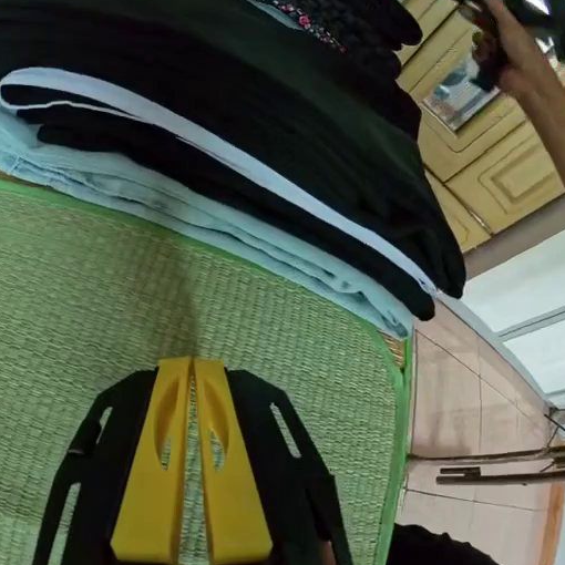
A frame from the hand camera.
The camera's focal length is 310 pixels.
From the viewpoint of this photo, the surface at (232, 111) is 16.8cm away.
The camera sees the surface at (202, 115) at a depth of 16.4cm.
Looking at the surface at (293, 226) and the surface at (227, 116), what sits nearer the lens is the surface at (227, 116).
